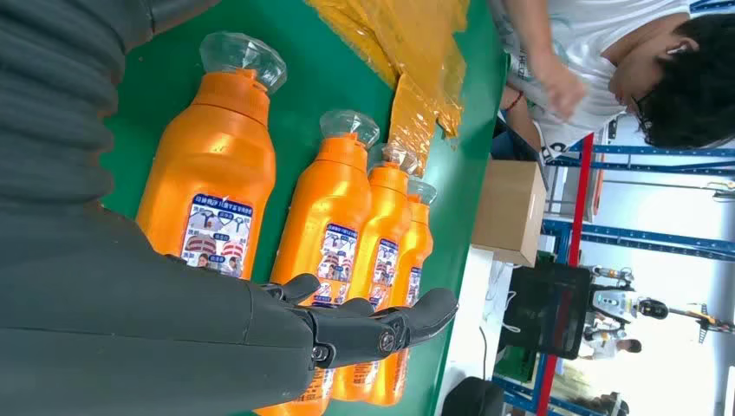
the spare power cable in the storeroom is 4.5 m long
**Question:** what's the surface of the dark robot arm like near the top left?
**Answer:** ribbed, with folds

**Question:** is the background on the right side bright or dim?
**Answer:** bright, a bit washed out

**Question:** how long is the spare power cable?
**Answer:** 4.5 m

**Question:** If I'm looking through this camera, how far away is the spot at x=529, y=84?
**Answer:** 36.3 in.

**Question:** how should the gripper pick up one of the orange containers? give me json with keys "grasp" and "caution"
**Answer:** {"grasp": "close the fingers around the body from the side", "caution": "don't knock over the ones standing next to it"}

